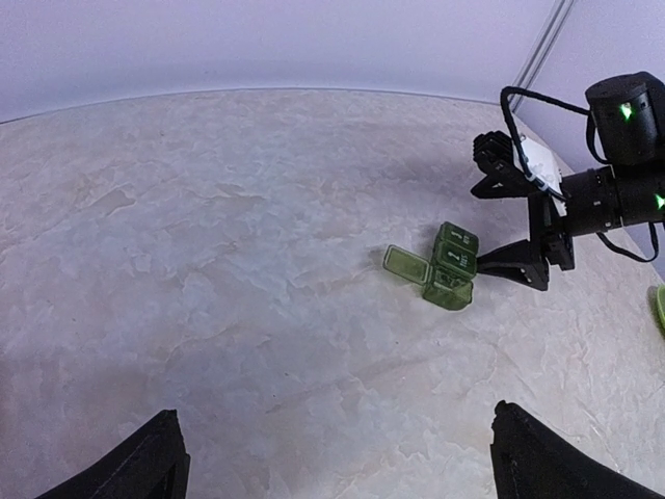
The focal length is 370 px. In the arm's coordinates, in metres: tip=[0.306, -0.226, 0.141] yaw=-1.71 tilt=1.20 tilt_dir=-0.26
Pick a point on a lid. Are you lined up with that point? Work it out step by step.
Lid: pixel (400, 262)
Spot straight below the gripper: (276, 478)
Offset right in the picture ≈ 0.097 m
Offset up in the picture ≈ 0.180 m
Picture right, in the arm's axes = (cos(yaw), sin(yaw)) = (cos(-1.71), sin(-1.71)) = (-0.139, -0.990)
Picture up, in the arm's axes = (-sin(yaw), cos(yaw)) = (0.990, -0.139)
Move = offset right * picture right + offset up * picture up = 0.097 * (-0.139, -0.990) + 0.180 * (0.990, -0.139) = (0.165, -0.121) m
New position = tip + move = (0.306, -0.226) + (0.165, -0.121) = (0.471, -0.347) m
Length of the move = sqrt(0.165^2 + (-0.121)^2) = 0.205 m
Lined up (within 0.02 m)? 0.205 >= 0.02, so no
